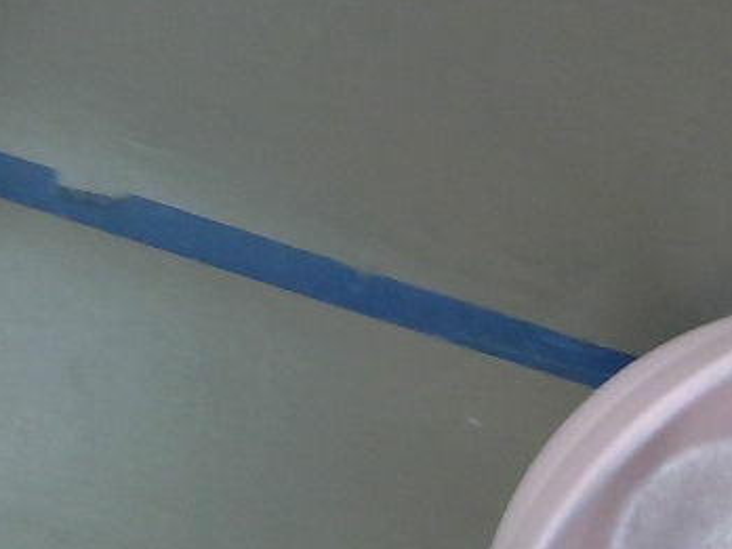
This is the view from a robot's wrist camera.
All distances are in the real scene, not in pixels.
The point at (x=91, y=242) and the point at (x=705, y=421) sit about 14.0 cm from each other.
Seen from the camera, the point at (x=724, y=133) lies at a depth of 22.2 cm.
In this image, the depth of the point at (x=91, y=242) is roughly 22.7 cm.
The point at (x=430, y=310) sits 22.5 cm from the camera.
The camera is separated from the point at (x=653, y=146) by 22.3 cm.
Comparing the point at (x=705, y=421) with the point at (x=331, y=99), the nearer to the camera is the point at (x=705, y=421).
